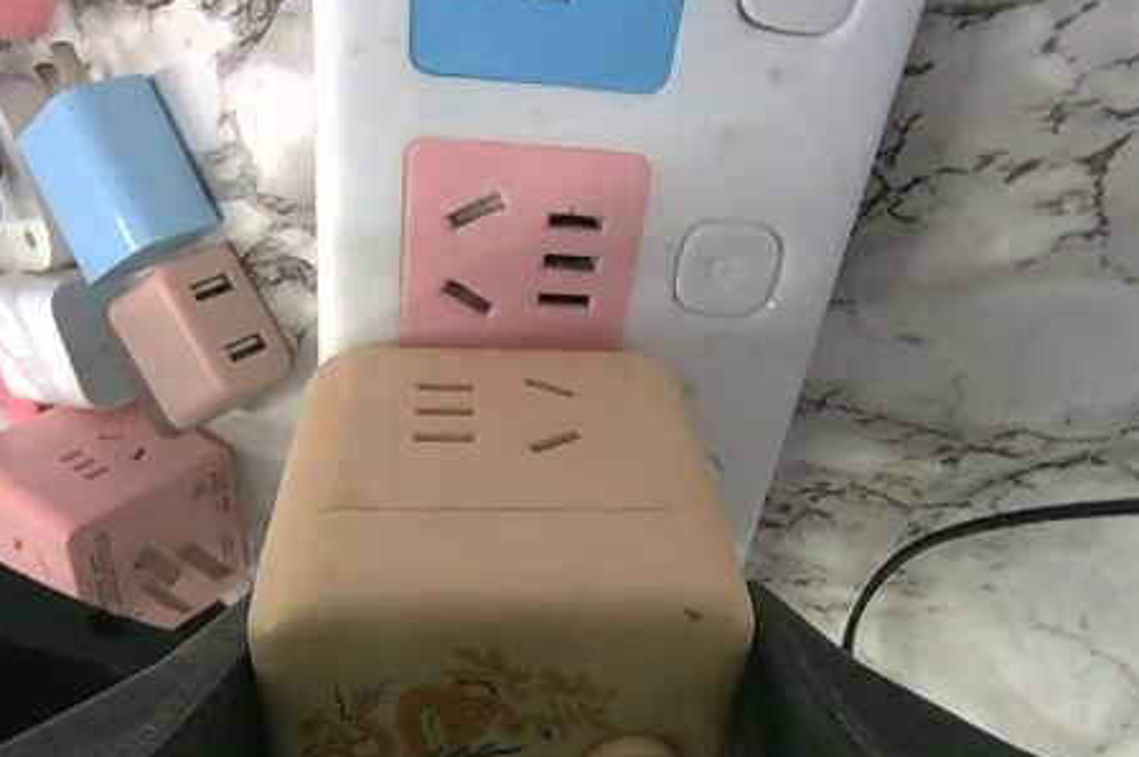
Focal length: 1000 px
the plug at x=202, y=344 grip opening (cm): 3.9
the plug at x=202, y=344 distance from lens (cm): 26.0
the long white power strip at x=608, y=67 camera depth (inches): 5.1
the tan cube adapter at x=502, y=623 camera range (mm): 105
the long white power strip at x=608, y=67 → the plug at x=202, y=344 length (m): 0.166
